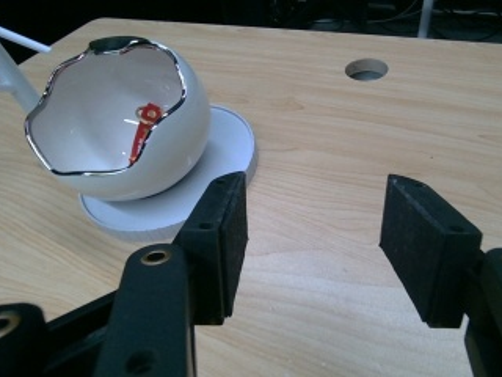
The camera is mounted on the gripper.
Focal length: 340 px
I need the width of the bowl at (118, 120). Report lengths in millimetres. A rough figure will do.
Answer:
124
